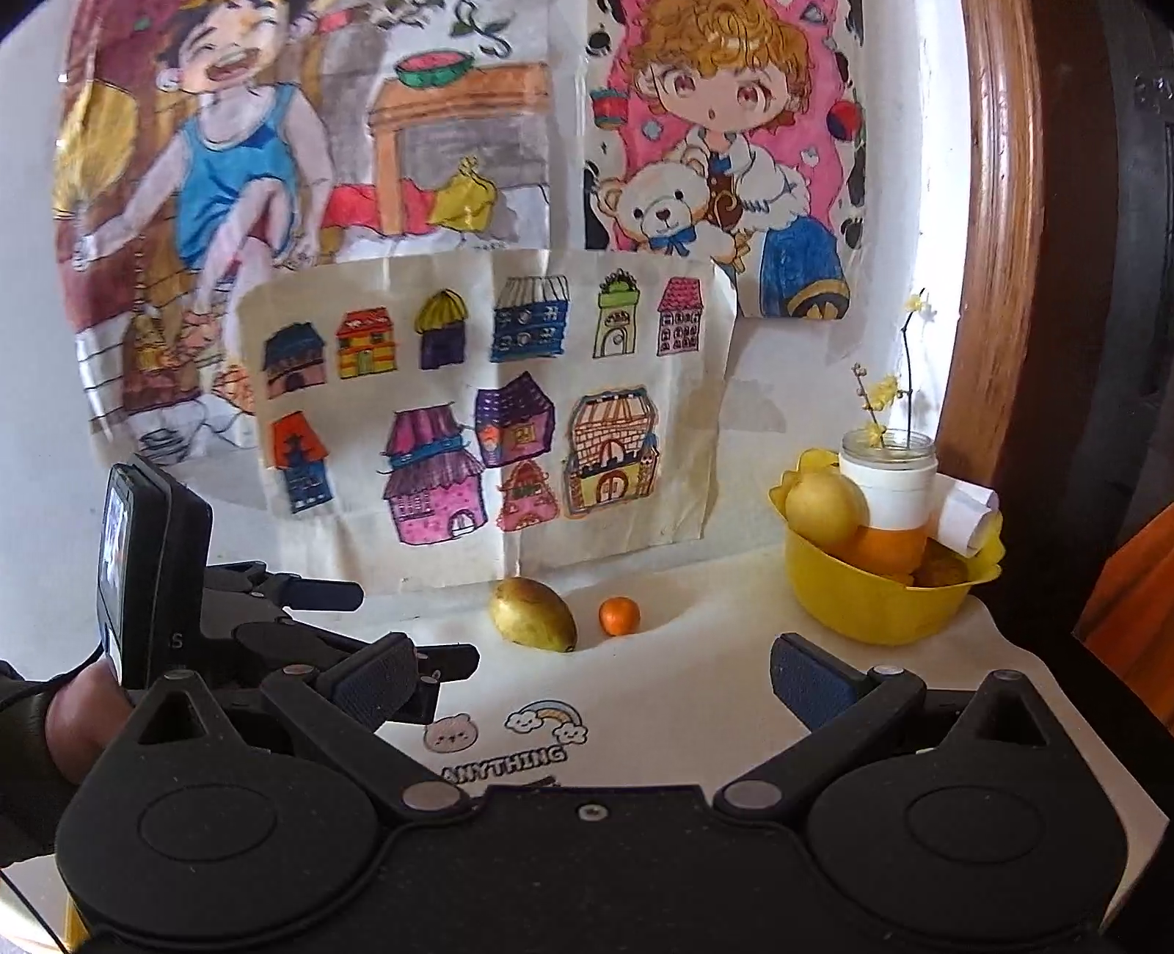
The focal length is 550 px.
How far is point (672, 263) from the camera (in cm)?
36.4
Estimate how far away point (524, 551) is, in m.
0.440
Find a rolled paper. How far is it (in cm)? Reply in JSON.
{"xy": [969, 518], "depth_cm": 36.8}
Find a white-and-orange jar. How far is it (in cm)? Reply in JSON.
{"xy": [890, 485], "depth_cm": 36.3}
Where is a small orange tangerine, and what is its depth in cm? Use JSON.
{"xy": [618, 615], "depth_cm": 42.8}
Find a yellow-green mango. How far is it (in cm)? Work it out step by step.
Pixel: (534, 613)
Opposite edges: (489, 603), (575, 624)
Apparent span = √((575 - 489)² + (624 - 603)²) = 89 px
Physical span ≈ 6.8 cm
Depth = focal length × physical span / apparent span = 550 × 6.8 / 89 = 42.0 cm
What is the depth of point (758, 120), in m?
0.331
